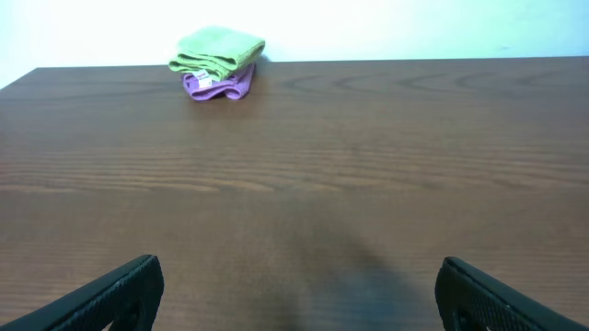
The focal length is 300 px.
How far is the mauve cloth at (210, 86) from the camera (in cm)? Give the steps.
Actual size ≈ 10.2 cm
Endpoints: (186, 90), (250, 80)
Size in the image = √((250 - 186)² + (90 - 80)²) = 65 px
Depth = focal length · actual size / size in the image = 300 · 10.2 / 65 = 47.1 cm
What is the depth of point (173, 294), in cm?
24.0
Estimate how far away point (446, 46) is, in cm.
57.7
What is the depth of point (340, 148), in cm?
37.7
